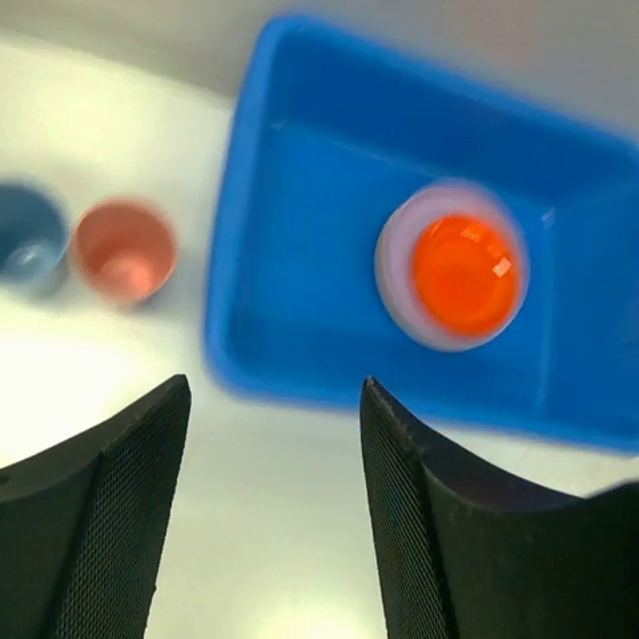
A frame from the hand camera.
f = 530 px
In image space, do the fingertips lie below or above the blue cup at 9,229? below
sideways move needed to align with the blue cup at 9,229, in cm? left by 25.8 cm
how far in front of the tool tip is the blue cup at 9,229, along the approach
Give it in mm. 288 mm
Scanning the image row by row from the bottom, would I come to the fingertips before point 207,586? no
